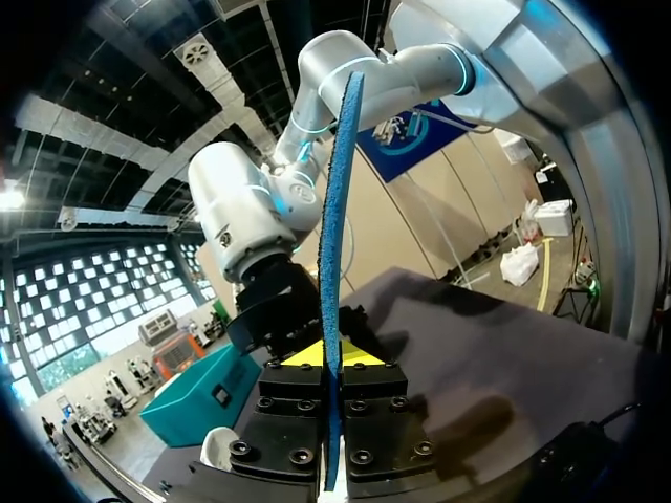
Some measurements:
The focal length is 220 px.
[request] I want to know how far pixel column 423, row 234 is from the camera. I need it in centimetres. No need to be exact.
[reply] Its depth is about 205cm.
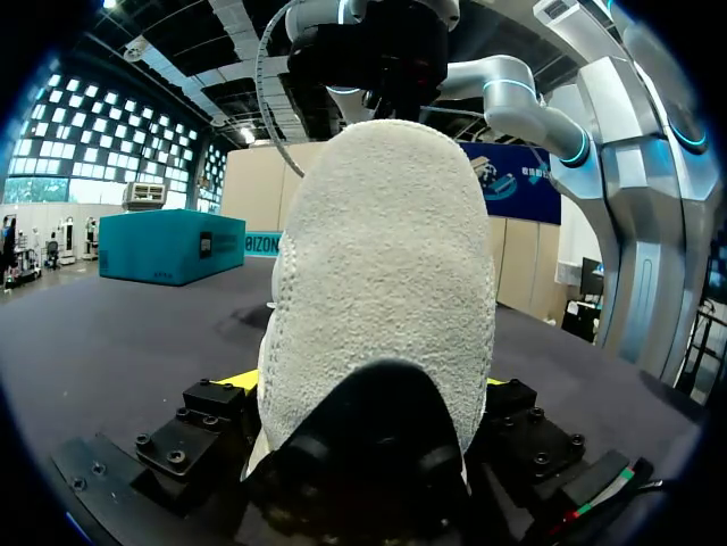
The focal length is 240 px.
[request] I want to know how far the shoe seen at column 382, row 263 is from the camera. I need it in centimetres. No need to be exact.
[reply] Its depth is about 6cm.
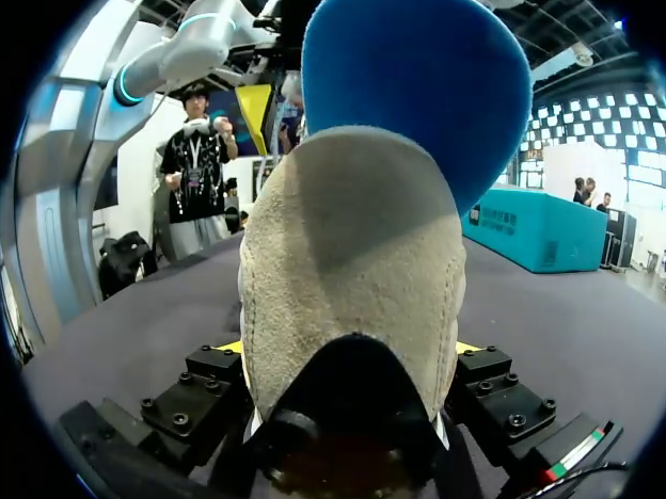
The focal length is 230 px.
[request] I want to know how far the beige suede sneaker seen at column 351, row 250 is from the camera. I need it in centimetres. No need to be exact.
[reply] Its depth is about 6cm.
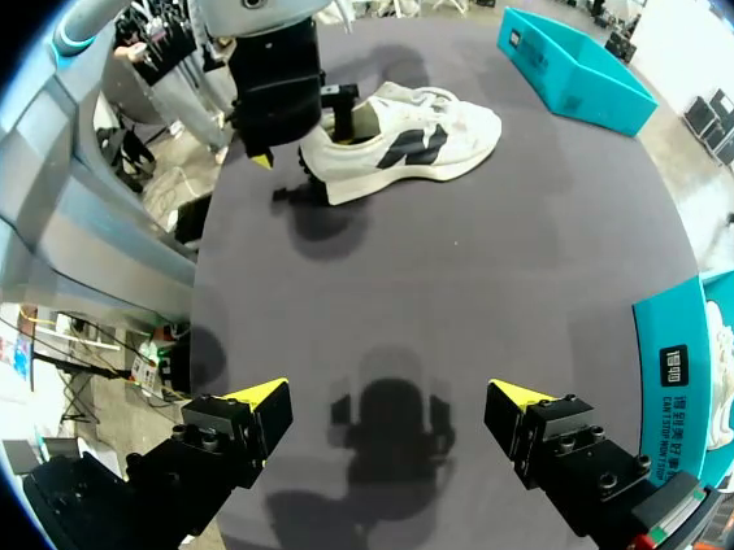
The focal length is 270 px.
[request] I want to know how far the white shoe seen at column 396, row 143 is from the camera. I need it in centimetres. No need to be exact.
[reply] Its depth is about 29cm.
